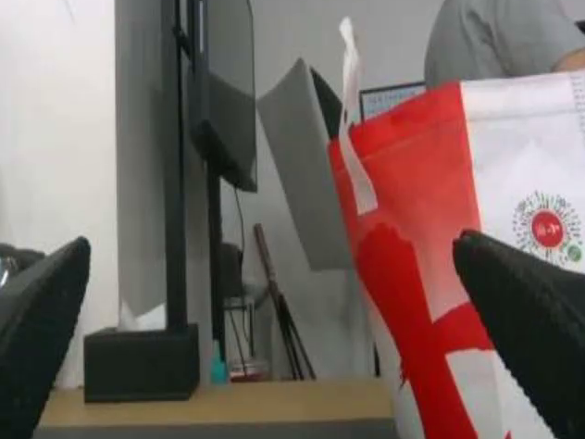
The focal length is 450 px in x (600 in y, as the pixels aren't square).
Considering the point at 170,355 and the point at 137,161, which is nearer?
the point at 170,355

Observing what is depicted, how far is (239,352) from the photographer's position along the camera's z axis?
1.963m

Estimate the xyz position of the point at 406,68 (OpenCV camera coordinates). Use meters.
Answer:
(0.788, -0.792, 3.249)

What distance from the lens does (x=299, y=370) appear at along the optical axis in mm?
3119

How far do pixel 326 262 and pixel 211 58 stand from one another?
1.365m

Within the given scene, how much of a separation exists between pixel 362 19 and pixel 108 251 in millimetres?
2782

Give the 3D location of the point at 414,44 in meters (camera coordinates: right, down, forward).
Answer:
(0.839, -0.917, 3.244)

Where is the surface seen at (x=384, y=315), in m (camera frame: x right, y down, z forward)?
(0.082, 0.065, 0.426)

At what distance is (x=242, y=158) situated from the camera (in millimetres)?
1319

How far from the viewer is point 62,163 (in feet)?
3.125

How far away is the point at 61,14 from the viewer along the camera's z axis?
38.29 inches

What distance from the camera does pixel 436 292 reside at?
0.374m

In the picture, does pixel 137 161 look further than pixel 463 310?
Yes

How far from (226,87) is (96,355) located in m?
0.566

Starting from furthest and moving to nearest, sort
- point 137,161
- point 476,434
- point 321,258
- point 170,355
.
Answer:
1. point 321,258
2. point 137,161
3. point 170,355
4. point 476,434

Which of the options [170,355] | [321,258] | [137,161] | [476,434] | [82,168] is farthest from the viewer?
[321,258]

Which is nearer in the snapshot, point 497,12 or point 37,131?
point 37,131

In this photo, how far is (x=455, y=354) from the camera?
36.2 cm

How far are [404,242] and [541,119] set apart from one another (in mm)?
126

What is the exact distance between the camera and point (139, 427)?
2.218 feet

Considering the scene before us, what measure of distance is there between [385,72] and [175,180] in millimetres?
2484

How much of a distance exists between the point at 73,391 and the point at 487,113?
87.4 centimetres

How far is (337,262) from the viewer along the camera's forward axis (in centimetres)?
210.4
